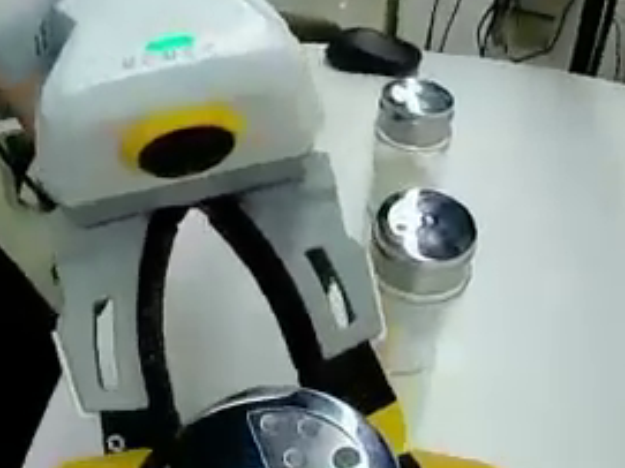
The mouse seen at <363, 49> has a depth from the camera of 46 centimetres.
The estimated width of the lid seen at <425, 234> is 4 centimetres.
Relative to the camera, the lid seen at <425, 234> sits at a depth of 19 centimetres.
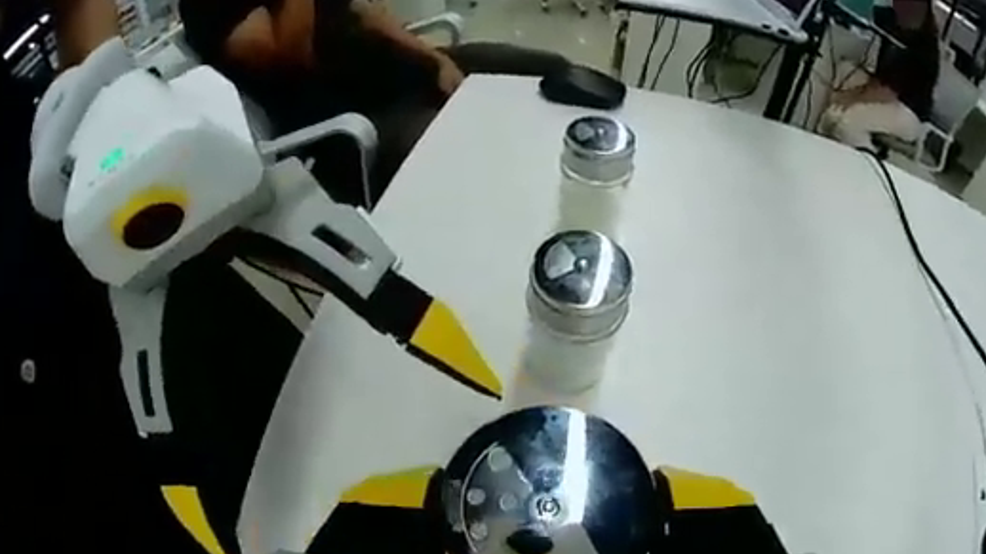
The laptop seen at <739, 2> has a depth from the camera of 44 centimetres.
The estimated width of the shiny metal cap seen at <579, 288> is 4 centimetres.
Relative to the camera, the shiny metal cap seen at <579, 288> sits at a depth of 16 centimetres.
